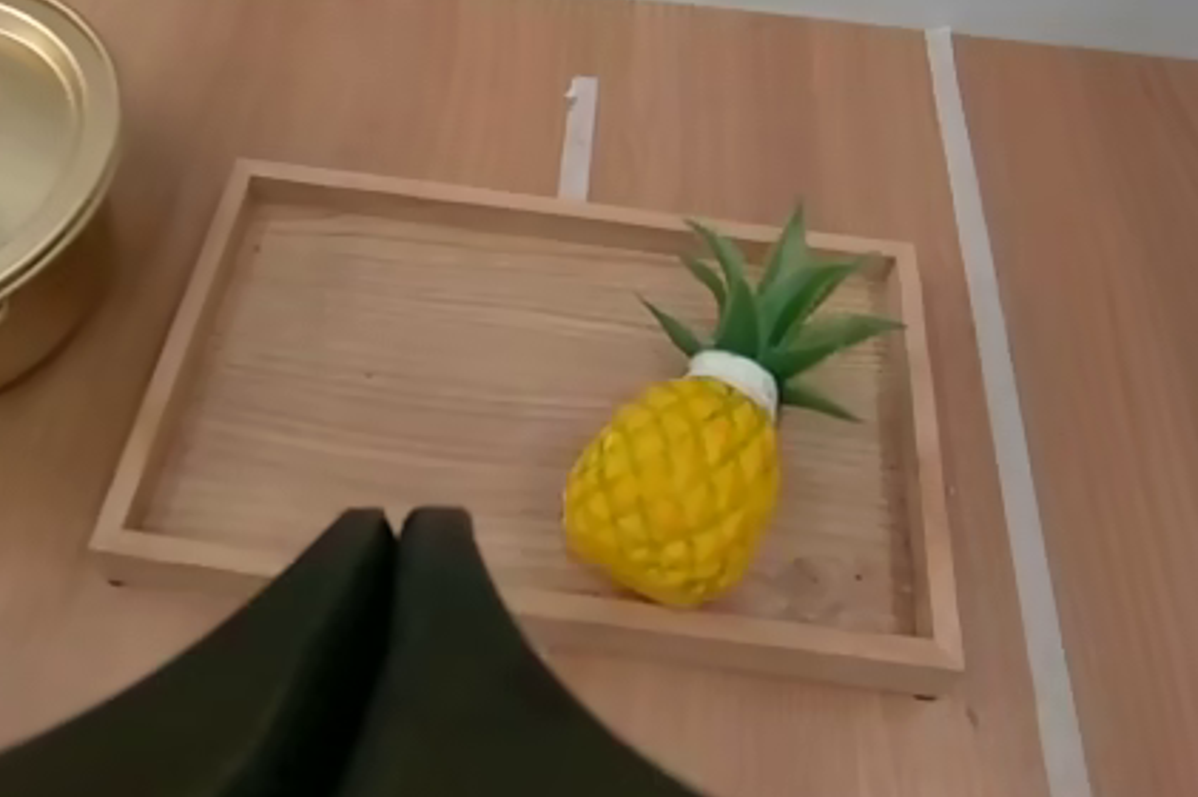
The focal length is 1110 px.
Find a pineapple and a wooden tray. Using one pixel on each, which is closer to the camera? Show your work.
Pineapple: pixel (675, 488), depth ≈ 30.8 cm
Wooden tray: pixel (391, 342), depth ≈ 39.9 cm
Depths: 30.8 < 39.9
Closer to the camera: pineapple
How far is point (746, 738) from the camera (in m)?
0.330
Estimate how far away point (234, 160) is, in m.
0.460
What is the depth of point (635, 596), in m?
0.348
